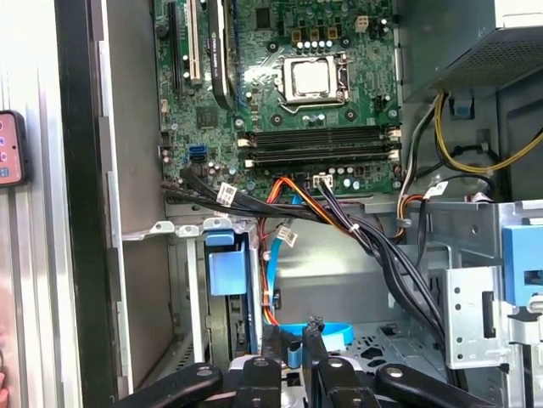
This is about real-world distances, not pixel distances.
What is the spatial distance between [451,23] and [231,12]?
19.2 centimetres

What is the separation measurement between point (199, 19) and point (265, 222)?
221mm

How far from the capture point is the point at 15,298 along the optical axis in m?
0.368

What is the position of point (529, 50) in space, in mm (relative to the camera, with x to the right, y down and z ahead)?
(184, -112, 238)

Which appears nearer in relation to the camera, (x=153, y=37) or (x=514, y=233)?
(x=514, y=233)

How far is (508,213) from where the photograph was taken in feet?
0.653

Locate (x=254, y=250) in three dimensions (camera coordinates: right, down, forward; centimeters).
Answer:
(-1.1, 2.8, 21.9)

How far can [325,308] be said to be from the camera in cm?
36.6

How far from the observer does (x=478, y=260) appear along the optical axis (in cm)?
22.2

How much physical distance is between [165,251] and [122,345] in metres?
0.162

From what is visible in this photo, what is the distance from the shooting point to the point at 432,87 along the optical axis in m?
0.309

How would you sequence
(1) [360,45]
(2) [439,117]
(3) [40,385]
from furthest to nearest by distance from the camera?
(3) [40,385] > (1) [360,45] > (2) [439,117]

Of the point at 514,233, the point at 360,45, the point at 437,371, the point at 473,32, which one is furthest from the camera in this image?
the point at 360,45

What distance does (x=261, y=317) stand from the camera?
0.725ft

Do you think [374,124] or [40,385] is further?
[40,385]

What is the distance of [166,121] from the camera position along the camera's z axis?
0.346 meters

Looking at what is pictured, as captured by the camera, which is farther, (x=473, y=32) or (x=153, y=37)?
(x=153, y=37)

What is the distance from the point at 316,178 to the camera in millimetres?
323

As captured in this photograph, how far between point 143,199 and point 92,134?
108 millimetres

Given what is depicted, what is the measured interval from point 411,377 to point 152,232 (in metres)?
0.161

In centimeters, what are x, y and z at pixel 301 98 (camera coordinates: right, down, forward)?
(3.0, -11.1, 34.0)

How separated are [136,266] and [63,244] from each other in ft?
0.498

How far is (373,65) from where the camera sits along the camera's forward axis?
0.343m
